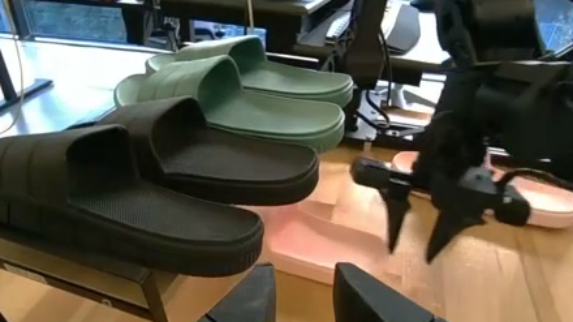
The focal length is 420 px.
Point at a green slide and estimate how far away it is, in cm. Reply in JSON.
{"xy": [246, 112], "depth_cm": 43.9}
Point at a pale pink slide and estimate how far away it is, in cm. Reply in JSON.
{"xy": [556, 202], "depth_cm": 58.4}
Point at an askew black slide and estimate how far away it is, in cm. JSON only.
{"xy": [55, 184], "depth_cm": 26.0}
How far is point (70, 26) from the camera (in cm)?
351.1
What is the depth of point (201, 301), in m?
0.473
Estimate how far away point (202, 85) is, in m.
0.436
